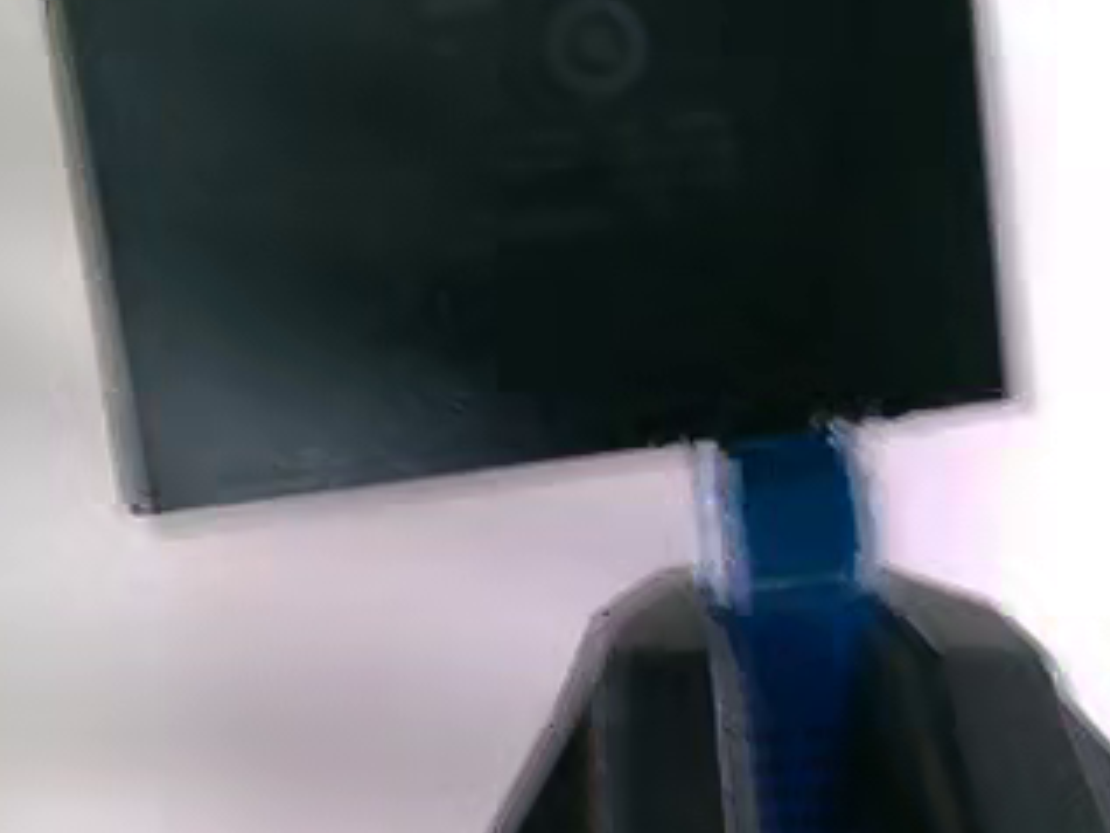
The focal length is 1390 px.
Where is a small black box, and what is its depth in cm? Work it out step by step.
Location: (519, 103)
Edge pixels: (66, 144), (976, 53)
Span in the image = sqrt((976 - 66)^2 + (144 - 53)^2) = 915 px
Real span: about 5.2 cm
Depth = focal length * real span / span in the image = 1390 * 5.2 / 915 = 7.9 cm
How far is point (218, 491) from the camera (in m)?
0.082
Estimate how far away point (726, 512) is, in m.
0.086
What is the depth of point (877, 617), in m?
0.085
